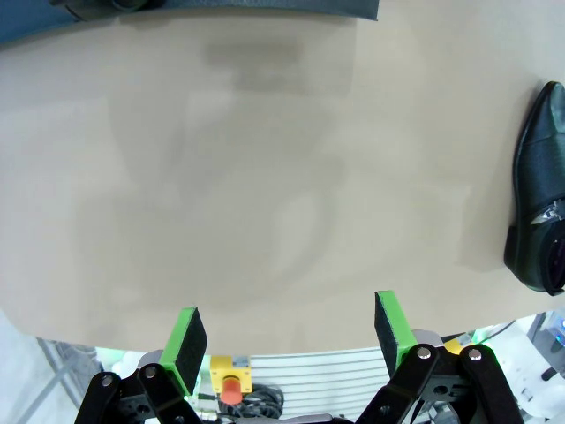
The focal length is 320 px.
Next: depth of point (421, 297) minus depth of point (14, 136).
14 cm
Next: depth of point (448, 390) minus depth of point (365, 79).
-19 cm
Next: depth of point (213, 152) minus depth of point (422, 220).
-5 cm
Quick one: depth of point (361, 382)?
65 cm
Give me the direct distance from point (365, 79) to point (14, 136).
37 cm
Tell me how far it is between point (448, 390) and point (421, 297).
33 cm
